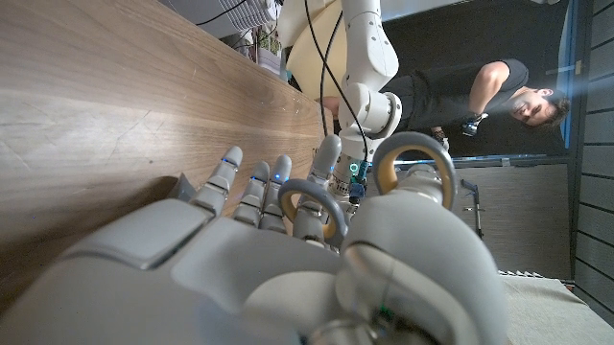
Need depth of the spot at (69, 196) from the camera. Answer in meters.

Looking through the camera, the spot at (69, 196) is about 0.155 m away.

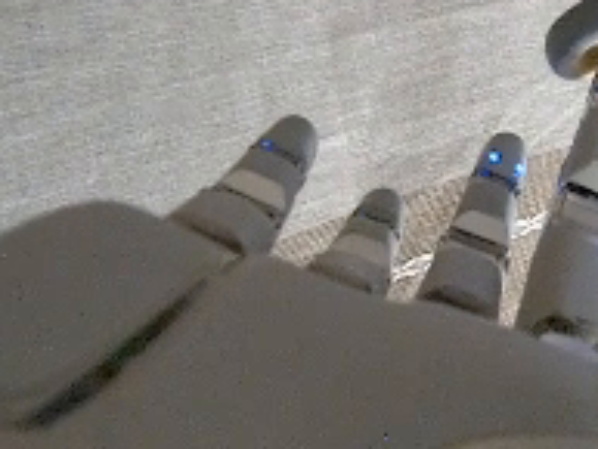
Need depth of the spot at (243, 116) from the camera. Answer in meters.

Looking through the camera, the spot at (243, 116) is about 0.542 m away.

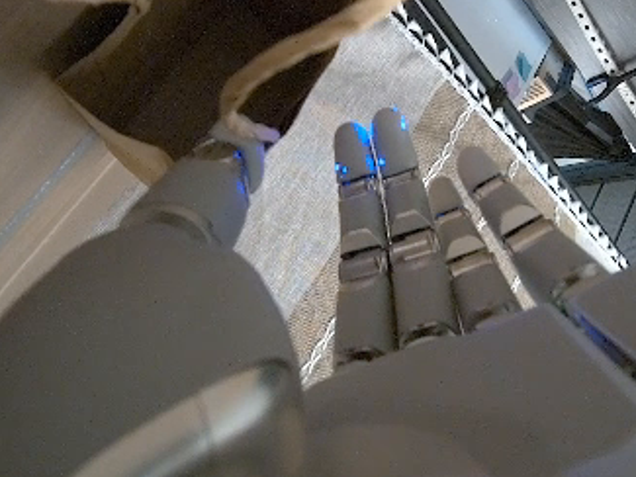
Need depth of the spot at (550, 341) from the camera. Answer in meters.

Looking through the camera, the spot at (550, 341) is about 0.065 m away.

